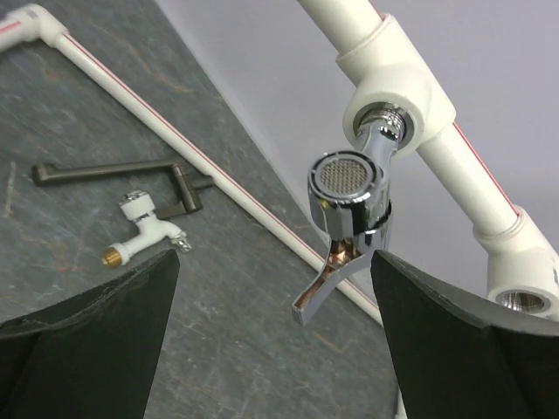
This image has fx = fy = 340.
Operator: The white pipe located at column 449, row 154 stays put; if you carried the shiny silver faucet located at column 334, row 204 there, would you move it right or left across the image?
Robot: Right
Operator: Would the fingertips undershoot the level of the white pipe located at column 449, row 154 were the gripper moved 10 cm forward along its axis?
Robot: No
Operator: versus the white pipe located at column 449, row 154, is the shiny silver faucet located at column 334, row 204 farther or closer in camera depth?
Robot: Closer
